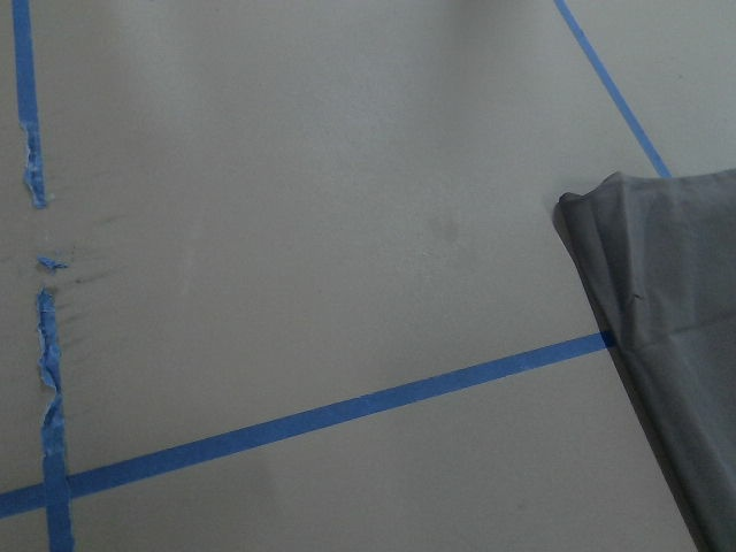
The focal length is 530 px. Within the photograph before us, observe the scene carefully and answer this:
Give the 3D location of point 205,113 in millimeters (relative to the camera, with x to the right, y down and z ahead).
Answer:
(-100, -102, 328)

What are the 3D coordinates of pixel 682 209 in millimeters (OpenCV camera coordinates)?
(217, -48, 368)

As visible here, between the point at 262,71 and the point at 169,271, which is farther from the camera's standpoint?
the point at 262,71

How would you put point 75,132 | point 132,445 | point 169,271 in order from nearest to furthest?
1. point 132,445
2. point 169,271
3. point 75,132

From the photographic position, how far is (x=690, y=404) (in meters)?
0.305

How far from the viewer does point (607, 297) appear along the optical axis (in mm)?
324

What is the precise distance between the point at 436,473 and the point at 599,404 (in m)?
0.103

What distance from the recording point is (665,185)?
37.5cm

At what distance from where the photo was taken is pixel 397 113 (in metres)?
0.357

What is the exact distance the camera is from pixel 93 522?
22.9 cm

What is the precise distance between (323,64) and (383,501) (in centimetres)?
27.7

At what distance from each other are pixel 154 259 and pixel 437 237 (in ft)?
0.525

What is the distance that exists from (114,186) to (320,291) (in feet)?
0.420

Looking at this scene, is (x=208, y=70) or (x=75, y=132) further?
(x=208, y=70)

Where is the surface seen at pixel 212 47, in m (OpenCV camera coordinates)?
(-0.103, -0.152, 0.351)

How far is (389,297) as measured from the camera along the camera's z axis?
11.79 inches

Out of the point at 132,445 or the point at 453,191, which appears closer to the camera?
the point at 132,445

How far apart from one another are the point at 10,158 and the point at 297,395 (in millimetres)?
204

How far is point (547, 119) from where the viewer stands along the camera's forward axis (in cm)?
38.2

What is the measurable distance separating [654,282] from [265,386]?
0.813 feet

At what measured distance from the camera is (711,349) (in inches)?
12.76

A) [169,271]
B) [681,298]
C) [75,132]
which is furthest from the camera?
[681,298]

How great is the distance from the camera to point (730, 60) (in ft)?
1.493
